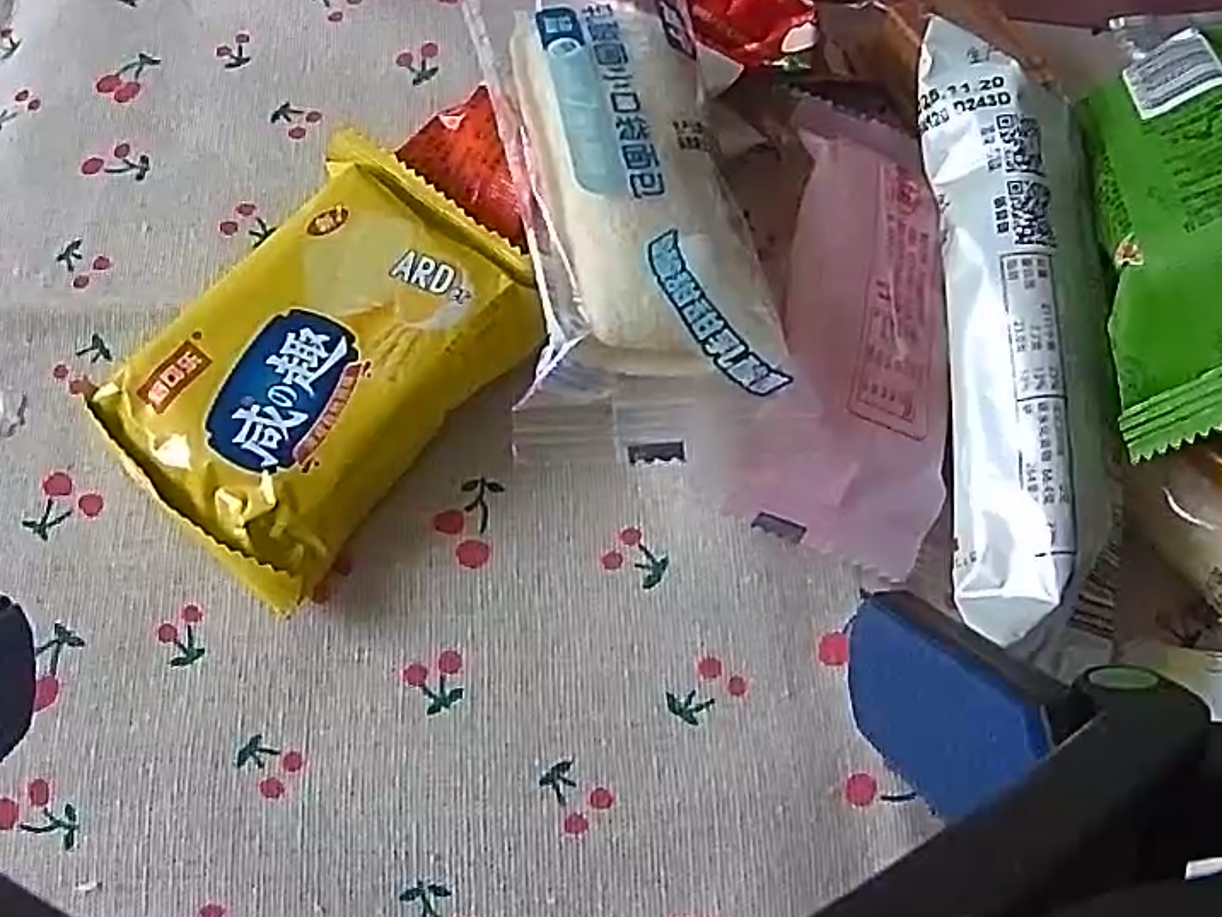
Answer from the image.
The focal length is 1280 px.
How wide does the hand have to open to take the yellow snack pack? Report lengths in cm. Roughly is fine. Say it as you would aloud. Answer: Five centimetres.
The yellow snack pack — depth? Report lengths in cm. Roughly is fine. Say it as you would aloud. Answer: Twenty-three centimetres.
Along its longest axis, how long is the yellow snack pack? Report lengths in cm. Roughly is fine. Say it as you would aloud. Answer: Eight centimetres.
